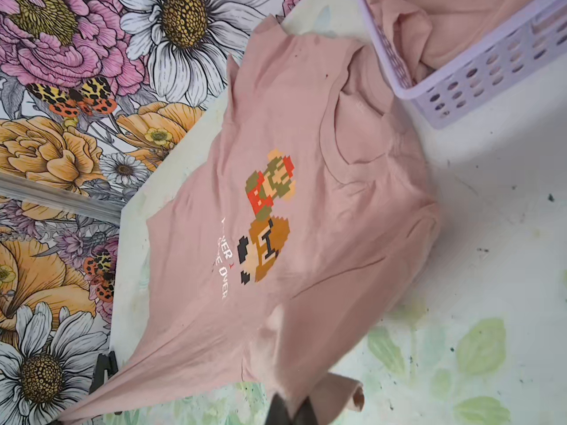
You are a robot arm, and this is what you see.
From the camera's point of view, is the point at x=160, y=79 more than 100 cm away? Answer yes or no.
No.
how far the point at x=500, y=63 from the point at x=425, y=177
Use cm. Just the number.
9.9
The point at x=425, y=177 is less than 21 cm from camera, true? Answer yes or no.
No.
